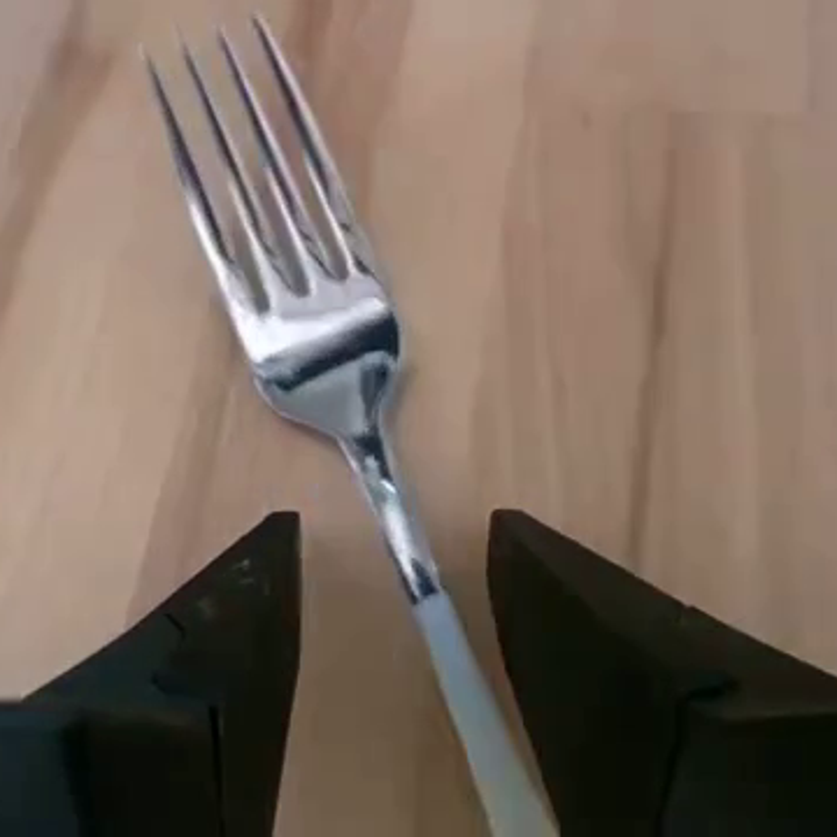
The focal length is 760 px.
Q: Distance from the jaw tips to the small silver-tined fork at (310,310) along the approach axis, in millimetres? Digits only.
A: 23
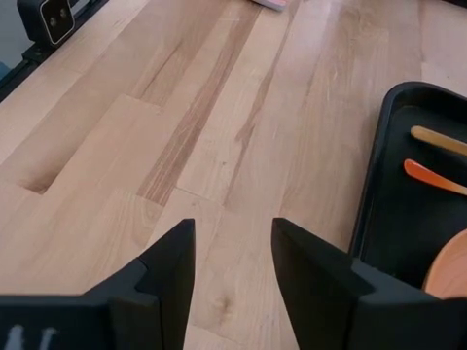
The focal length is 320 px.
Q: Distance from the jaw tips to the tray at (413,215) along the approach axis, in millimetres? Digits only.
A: 166
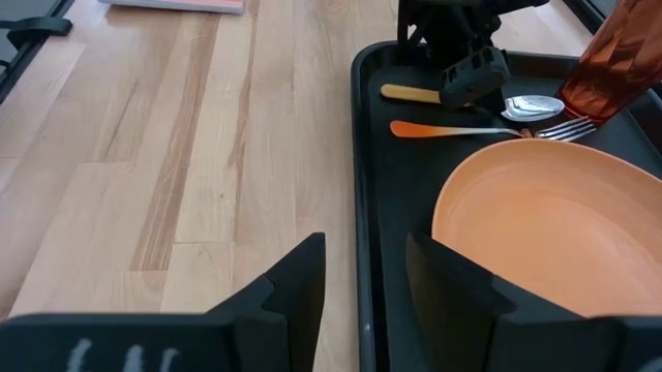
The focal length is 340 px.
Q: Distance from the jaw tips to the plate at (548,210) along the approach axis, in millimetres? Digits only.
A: 173
